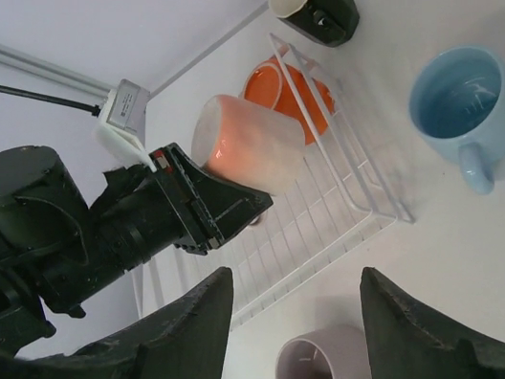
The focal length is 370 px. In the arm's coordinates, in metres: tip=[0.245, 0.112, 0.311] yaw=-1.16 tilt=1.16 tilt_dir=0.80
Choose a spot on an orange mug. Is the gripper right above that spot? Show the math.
Orange mug: at (288, 93)
Where the gripper would land: (494, 269)
Error right in the picture ≈ -0.182 m
Error up in the picture ≈ 0.204 m
Picture right, in the arm's axes = (cos(yaw), sin(yaw)) = (cos(-1.16), sin(-1.16)) = (0.399, -0.917)
Picture up, in the arm's axes = (-sin(yaw), cos(yaw)) = (0.917, 0.399)
Move = error right × picture right + error up × picture up = -0.182 × (0.399, -0.917) + 0.204 × (0.917, 0.399) = (0.114, 0.248) m
Target = tip + move = (0.245, 0.112) + (0.114, 0.248) = (0.359, 0.360) m
Length of the move = √(0.114² + 0.248²) = 0.273 m
Lined up (within 0.02 m)? 0.273 ≥ 0.02, so no
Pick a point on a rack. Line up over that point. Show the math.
Rack: at (318, 212)
Where the gripper would land: (494, 269)
Error right in the picture ≈ -0.230 m
Error up in the picture ≈ 0.081 m
Picture right, in the arm's axes = (cos(yaw), sin(yaw)) = (cos(-1.16), sin(-1.16)) = (0.399, -0.917)
Picture up, in the arm's axes = (-sin(yaw), cos(yaw)) = (0.917, 0.399)
Move = error right × picture right + error up × picture up = -0.230 × (0.399, -0.917) + 0.081 × (0.917, 0.399) = (-0.017, 0.243) m
Target = tip + move = (0.245, 0.112) + (-0.017, 0.243) = (0.228, 0.355) m
Length of the move = √((-0.017)² + 0.243²) = 0.244 m
Already lined up (within 0.02 m)? 0.244 ≥ 0.02, so no
